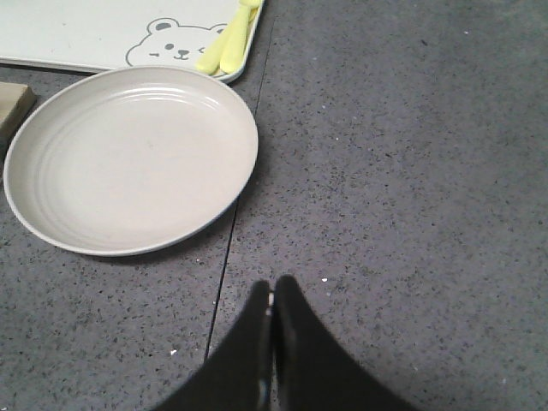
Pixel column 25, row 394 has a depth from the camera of 24.7cm.
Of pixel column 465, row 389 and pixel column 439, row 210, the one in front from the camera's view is pixel column 465, row 389.
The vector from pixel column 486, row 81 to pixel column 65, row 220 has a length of 39.0cm.
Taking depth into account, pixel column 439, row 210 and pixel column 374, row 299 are 9.1cm apart.
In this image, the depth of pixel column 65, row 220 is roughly 31.3cm.
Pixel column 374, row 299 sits 27.5cm from the camera.
